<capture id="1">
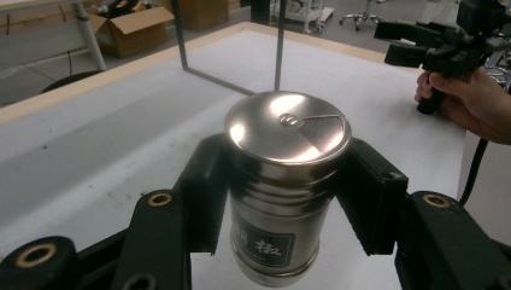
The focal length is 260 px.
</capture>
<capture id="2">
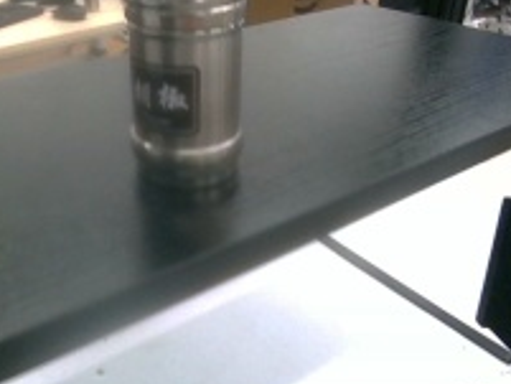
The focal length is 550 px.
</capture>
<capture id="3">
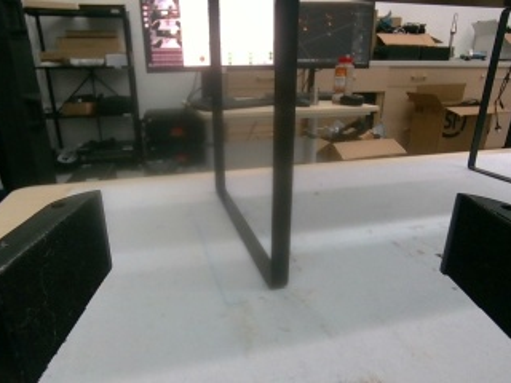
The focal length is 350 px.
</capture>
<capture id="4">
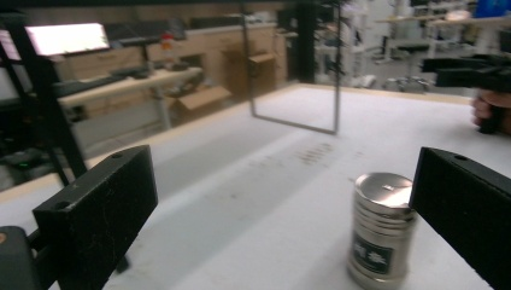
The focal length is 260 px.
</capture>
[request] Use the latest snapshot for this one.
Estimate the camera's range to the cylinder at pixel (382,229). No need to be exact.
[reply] 16 centimetres.
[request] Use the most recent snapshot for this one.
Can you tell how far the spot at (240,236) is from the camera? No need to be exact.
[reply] 25 centimetres.
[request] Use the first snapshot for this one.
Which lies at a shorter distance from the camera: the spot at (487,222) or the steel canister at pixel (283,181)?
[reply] The steel canister at pixel (283,181).
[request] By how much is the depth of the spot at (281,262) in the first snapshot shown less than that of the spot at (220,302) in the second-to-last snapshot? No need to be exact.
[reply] 12 centimetres.
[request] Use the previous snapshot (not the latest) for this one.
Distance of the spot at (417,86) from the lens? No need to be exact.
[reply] 280 centimetres.
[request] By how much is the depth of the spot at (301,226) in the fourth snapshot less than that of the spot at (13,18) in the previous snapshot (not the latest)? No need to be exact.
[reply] 155 centimetres.
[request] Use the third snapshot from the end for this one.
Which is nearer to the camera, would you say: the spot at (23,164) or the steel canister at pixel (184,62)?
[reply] The steel canister at pixel (184,62).
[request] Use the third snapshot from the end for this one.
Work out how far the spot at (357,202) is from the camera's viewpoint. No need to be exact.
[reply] 21 centimetres.
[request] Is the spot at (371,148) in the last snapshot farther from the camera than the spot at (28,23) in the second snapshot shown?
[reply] No.
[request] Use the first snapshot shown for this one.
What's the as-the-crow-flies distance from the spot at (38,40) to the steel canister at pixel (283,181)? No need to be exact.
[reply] 182 centimetres.
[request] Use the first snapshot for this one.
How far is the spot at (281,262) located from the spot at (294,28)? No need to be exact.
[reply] 297 centimetres.
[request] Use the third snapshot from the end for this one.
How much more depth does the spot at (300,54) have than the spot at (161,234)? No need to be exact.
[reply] 17 centimetres.
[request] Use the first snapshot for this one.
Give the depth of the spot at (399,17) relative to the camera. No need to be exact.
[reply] 315 centimetres.
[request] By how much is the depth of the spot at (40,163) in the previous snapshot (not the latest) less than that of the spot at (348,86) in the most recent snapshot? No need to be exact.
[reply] 61 centimetres.
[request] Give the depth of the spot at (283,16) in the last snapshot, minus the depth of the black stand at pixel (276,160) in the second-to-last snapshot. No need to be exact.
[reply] 205 centimetres.
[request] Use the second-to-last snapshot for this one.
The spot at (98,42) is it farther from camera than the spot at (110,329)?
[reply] Yes.
